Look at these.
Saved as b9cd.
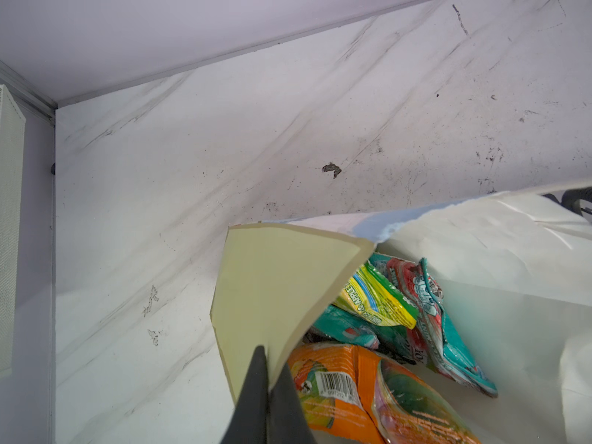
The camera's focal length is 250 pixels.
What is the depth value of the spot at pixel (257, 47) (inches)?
19.8 inches
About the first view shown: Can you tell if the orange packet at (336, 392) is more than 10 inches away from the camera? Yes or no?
no
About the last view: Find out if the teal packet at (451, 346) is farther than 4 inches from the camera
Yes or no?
yes
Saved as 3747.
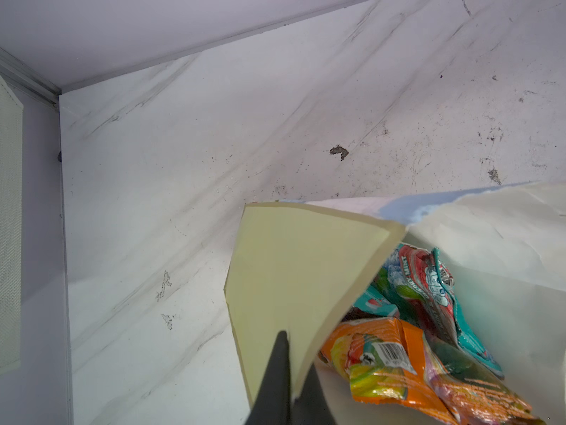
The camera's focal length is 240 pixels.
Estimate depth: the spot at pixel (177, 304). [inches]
16.2 inches
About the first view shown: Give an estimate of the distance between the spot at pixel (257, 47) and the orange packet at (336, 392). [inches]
22.1 inches
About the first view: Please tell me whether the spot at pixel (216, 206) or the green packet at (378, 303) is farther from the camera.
the spot at pixel (216, 206)
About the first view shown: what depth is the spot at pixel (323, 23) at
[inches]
20.3 inches
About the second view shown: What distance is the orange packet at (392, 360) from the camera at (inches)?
5.5 inches
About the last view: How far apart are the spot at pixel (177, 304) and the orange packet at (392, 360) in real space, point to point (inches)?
14.6 inches
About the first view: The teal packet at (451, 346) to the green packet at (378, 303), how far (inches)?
2.4 inches
